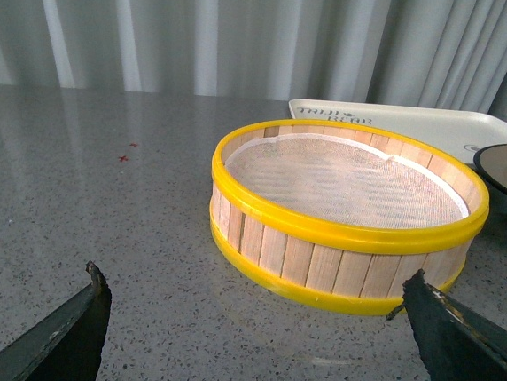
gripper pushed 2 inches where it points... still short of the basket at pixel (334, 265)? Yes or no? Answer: yes
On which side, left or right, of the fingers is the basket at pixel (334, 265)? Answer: It's right for the basket at pixel (334, 265).
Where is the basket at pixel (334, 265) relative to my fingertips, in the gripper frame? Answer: It's 2.4 inches right, 2.7 inches down and 3.9 inches forward.
